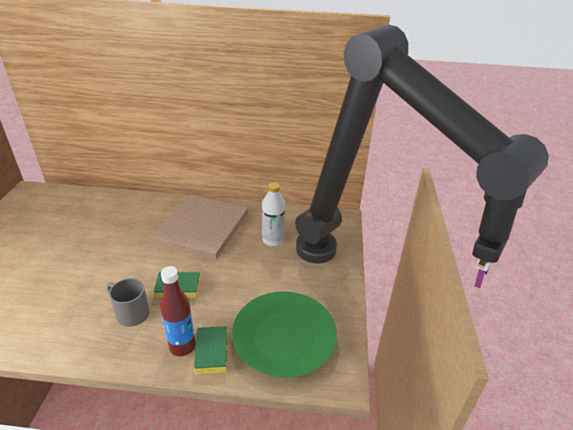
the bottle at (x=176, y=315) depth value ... 91.0 centimeters
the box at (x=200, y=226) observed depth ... 131.0 centimeters
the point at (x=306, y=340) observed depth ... 103.1 centimeters
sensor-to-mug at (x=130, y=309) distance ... 101.8 centimeters
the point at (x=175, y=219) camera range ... 133.3 centimeters
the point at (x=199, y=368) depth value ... 94.4 centimeters
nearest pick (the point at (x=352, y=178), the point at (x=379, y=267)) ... the point at (x=352, y=178)
